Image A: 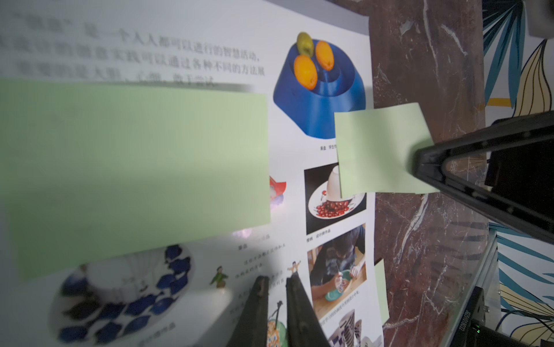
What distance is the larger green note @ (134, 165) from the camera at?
Estimated at 2.5 inches.
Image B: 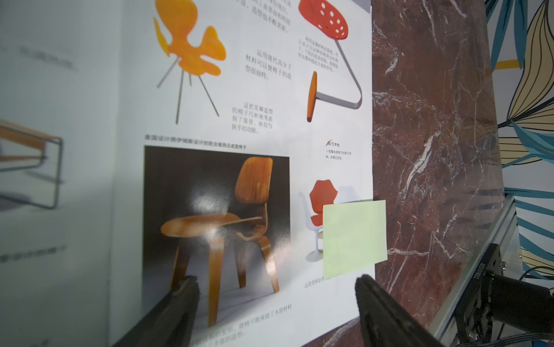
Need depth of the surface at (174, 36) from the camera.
It's roughly 3.7 inches from the lens.
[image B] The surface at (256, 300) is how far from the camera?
That's 4.5 inches.
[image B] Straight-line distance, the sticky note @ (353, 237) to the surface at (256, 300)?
The distance is about 3.6 inches.
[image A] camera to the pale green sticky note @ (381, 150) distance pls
The depth is 4.8 inches.
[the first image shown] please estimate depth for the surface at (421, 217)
Estimated at 8.6 inches.
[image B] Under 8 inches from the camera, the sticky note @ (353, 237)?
yes
